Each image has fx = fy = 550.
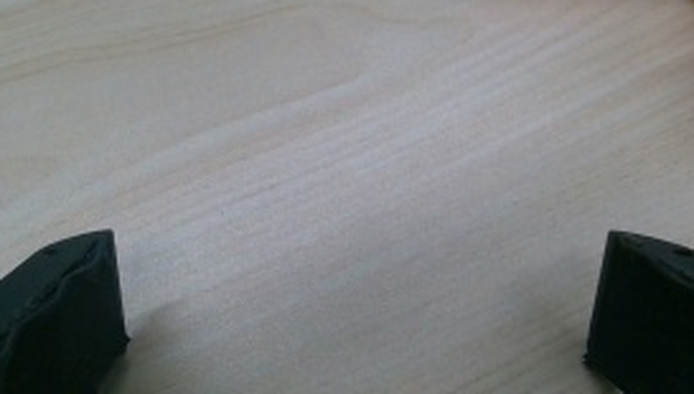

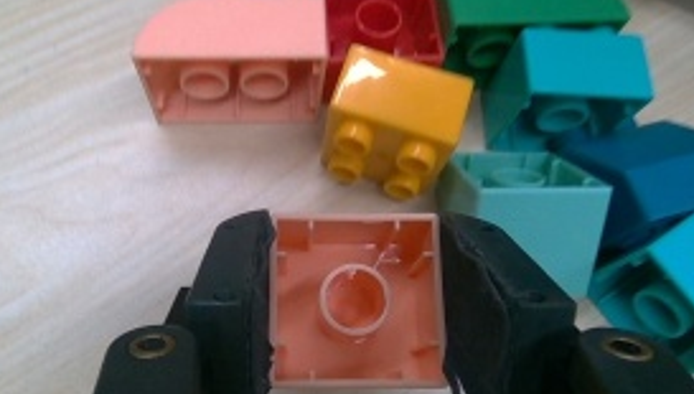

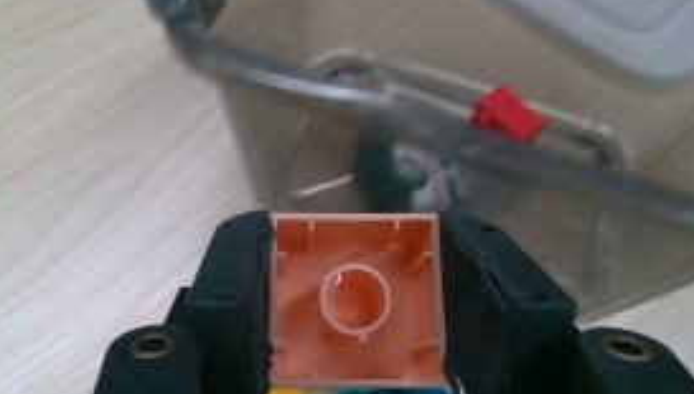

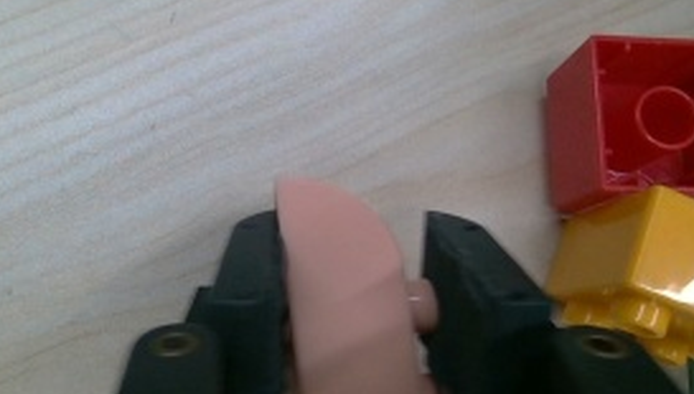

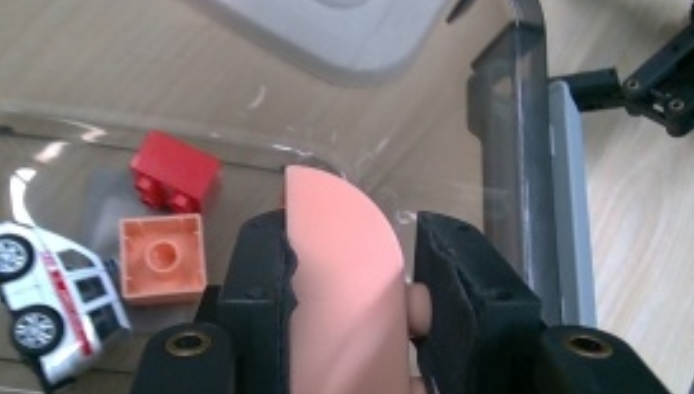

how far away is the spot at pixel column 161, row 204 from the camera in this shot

23.0 cm

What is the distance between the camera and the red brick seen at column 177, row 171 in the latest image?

21.7 cm

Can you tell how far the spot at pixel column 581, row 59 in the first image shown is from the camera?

13.9 cm

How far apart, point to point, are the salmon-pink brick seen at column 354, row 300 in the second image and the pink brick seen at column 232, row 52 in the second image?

7.0 cm

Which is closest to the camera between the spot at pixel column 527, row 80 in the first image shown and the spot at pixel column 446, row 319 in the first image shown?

the spot at pixel column 446, row 319 in the first image shown

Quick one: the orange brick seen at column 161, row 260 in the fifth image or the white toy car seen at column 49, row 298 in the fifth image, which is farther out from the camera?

the orange brick

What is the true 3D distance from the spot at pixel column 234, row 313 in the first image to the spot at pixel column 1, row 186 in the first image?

6.0 cm

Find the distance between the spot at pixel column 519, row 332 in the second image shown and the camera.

7.5 cm

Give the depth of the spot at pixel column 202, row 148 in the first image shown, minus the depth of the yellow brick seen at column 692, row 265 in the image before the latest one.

2.4 cm

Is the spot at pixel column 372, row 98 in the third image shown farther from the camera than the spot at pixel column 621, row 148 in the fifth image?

no

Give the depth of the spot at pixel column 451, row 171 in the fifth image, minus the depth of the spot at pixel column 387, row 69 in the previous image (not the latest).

5.1 cm

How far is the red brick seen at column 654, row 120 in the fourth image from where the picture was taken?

11.9 cm

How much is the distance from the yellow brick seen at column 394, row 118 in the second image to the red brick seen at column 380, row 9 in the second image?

4.2 cm

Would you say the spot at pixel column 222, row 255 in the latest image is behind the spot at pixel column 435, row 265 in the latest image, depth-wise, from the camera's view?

yes

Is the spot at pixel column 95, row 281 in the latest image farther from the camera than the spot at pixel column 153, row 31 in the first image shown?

yes

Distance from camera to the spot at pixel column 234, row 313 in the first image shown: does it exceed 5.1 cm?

yes

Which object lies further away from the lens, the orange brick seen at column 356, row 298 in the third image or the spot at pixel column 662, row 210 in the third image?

the spot at pixel column 662, row 210 in the third image

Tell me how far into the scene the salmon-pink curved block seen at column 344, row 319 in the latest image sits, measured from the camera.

9.6 cm

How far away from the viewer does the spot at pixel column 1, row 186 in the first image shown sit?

11.4 cm

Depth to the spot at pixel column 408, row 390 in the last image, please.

9.4 cm

